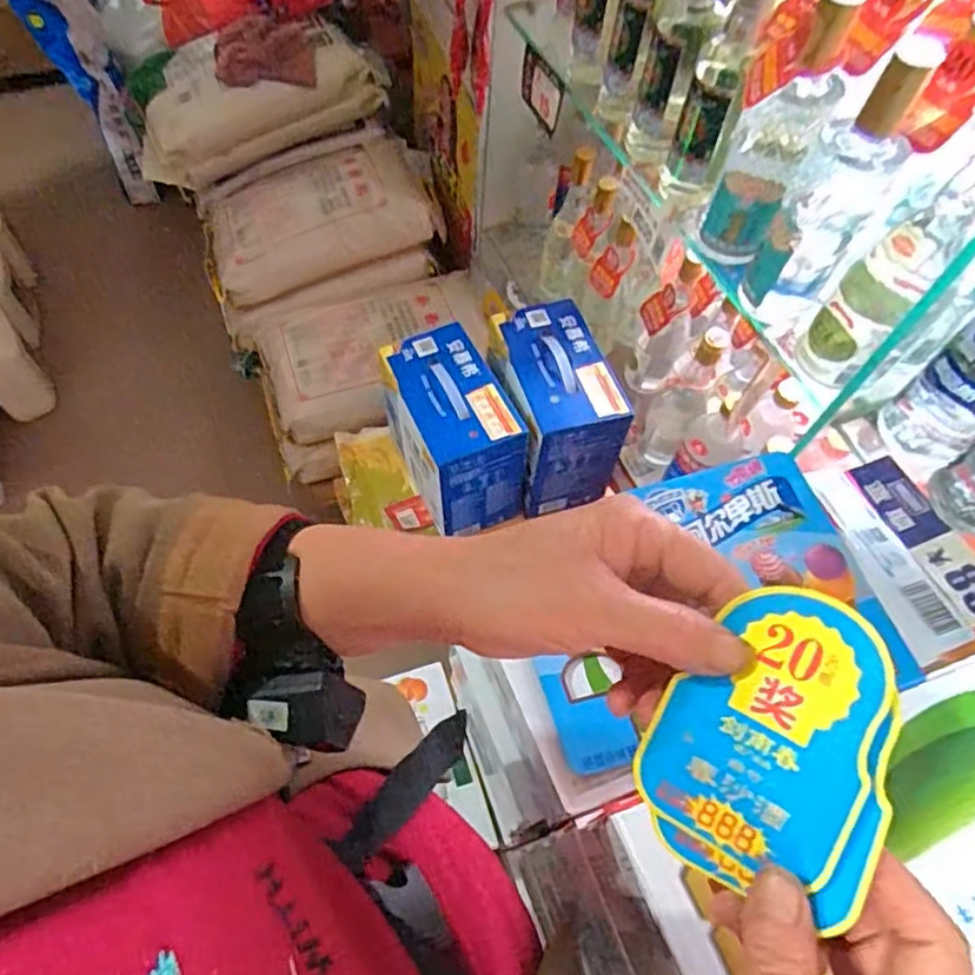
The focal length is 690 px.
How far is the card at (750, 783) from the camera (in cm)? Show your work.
Opposite edges: (857, 612), (721, 886)
Real size: about 10.7 cm
Size in the image = sqrt((857 - 721)^2 + (886 - 612)^2) = 306 px
Distance = focal length * real size / size in the image = 690 * 10.7 / 306 = 24.1 cm
